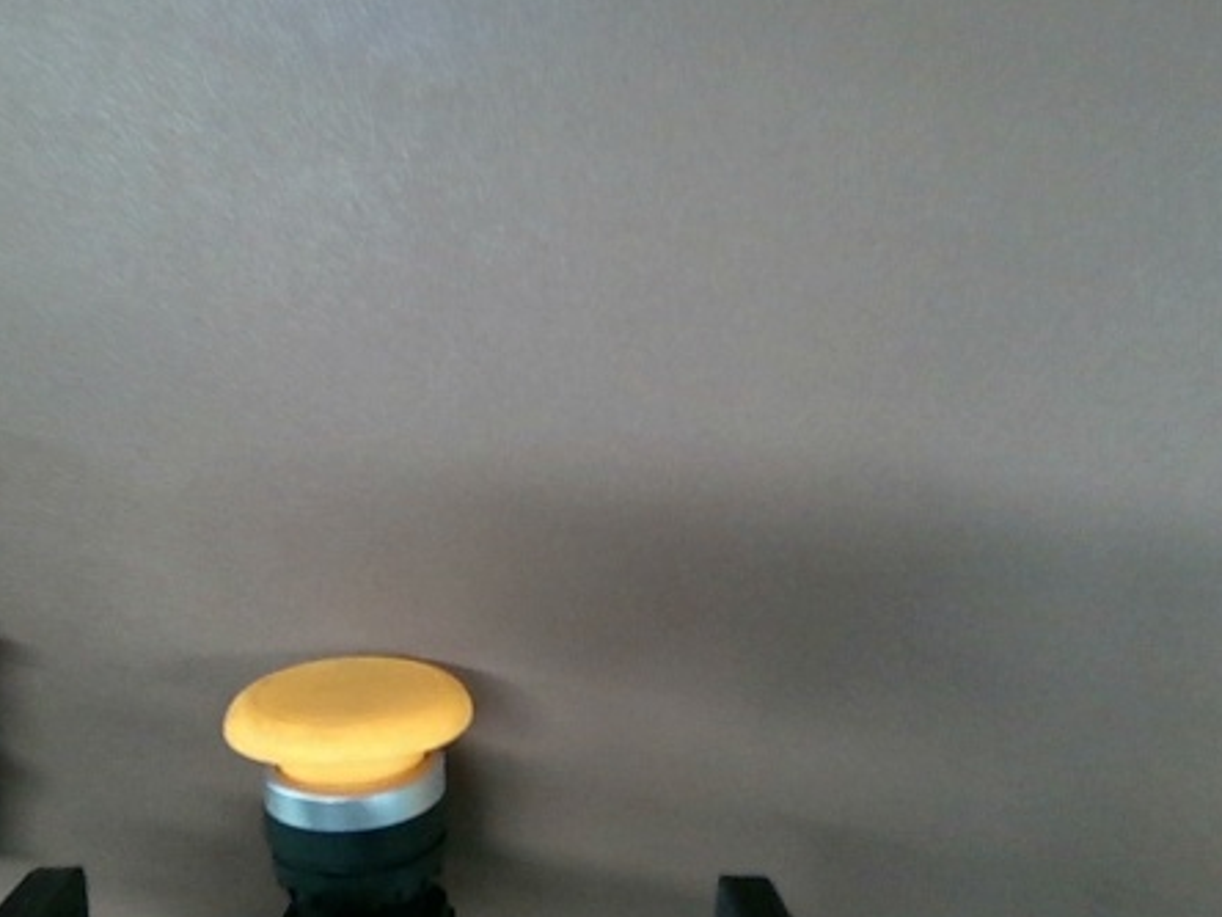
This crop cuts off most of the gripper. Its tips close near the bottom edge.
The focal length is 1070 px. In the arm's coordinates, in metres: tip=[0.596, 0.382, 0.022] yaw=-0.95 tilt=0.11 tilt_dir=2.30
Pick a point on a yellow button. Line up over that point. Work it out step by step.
Yellow button: at (356, 907)
Going straight down, the gripper lands at: (415, 892)
Error right in the picture ≈ -0.008 m
Error up in the picture ≈ -0.001 m
Picture right, in the arm's axes = (cos(yaw), sin(yaw)) = (cos(-0.95), sin(-0.95)) = (0.582, -0.813)
Picture up, in the arm's axes = (-sin(yaw), cos(yaw)) = (0.813, 0.582)
Move = error right × picture right + error up × picture up = -0.008 × (0.582, -0.813) + (-0.001) × (0.813, 0.582) = (-0.005, 0.006) m
Target = tip + move = (0.596, 0.382) + (-0.005, 0.006) = (0.591, 0.388) m
Distance to move = √((-0.005)² + 0.006²) = 0.008 m
Lined up before moving (within 0.02 m)? 0.008 < 0.02, so yes
